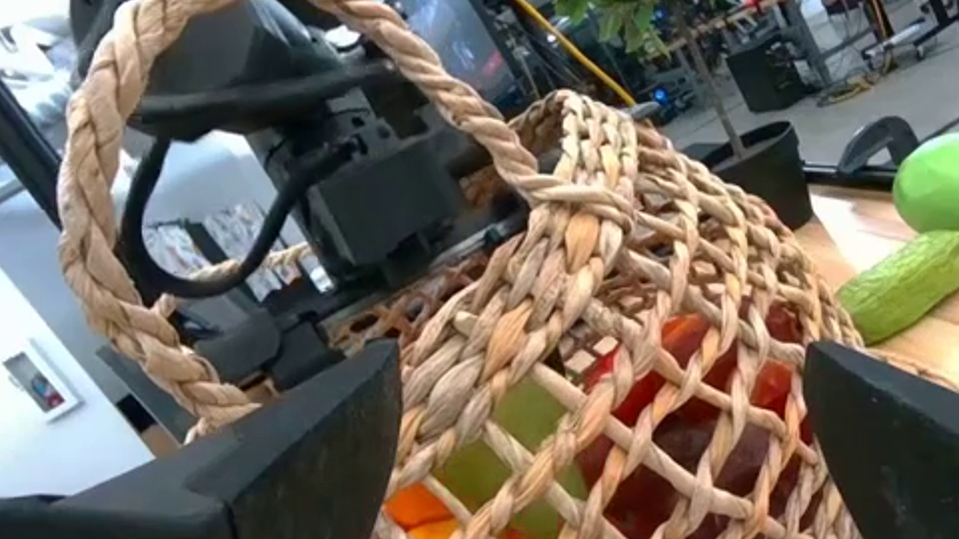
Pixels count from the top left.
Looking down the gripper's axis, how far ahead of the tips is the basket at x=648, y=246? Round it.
To be level with the basket at x=648, y=246, the gripper must still advance 11 centimetres.
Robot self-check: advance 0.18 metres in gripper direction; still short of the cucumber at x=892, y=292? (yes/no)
yes
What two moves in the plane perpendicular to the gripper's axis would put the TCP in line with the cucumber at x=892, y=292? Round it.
To line the gripper up with the cucumber at x=892, y=292 in its own frame, it should move 22 centimetres right and 12 centimetres down.
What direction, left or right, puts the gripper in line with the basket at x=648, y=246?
In this image, the basket at x=648, y=246 sits on the gripper's right.
